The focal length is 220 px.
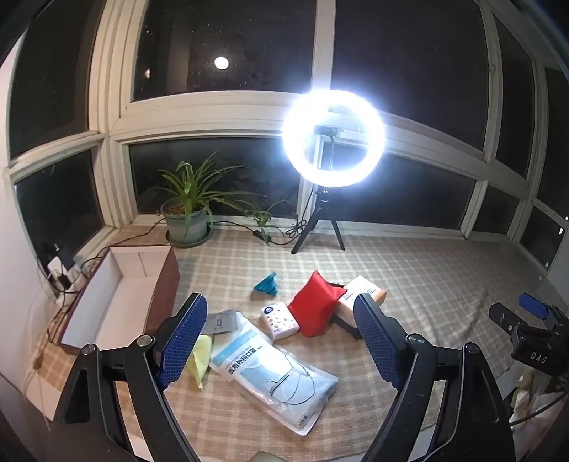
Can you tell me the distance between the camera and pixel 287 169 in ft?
2.29

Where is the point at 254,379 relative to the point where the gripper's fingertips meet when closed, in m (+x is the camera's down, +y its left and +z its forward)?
(0.198, 0.040, 0.168)

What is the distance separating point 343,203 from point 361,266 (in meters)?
0.26

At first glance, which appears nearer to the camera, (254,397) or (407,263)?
(254,397)

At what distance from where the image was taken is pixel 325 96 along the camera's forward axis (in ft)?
1.37

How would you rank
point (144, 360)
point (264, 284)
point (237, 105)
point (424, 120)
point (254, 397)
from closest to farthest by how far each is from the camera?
point (144, 360) → point (254, 397) → point (264, 284) → point (237, 105) → point (424, 120)

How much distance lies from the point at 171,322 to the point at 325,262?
57.1cm

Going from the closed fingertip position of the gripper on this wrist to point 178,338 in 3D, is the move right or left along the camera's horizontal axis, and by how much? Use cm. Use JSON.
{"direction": "left", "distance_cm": 4.3}

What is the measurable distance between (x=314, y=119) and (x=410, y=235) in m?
0.62

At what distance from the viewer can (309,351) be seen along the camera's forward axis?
0.38 metres

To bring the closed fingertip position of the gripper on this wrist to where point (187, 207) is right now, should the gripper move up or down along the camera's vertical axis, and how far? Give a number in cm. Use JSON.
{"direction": "up", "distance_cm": 10.7}

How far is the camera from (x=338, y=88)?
1.817 feet

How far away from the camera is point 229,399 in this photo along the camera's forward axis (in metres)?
0.28

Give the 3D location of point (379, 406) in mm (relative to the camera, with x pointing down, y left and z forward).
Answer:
(295, -173, 265)

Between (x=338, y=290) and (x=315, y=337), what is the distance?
4.21 inches

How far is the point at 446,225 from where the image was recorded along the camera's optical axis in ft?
2.80

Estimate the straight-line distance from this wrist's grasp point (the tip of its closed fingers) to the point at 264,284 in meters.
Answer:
0.36

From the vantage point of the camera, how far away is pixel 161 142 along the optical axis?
2.022 feet

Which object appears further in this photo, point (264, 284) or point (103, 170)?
point (103, 170)

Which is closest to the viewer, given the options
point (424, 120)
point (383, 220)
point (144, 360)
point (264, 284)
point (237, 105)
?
point (144, 360)

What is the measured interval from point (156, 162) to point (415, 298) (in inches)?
36.26

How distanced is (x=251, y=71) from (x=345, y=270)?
2.107 ft

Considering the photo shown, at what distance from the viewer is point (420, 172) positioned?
71.2 cm

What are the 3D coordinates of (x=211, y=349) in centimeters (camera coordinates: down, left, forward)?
(20.6, 12.4, 34.7)

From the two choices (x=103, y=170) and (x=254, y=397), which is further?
(x=103, y=170)

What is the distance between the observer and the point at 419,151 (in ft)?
2.02

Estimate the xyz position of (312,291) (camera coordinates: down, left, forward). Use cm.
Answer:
(11.1, -6.6, 43.2)
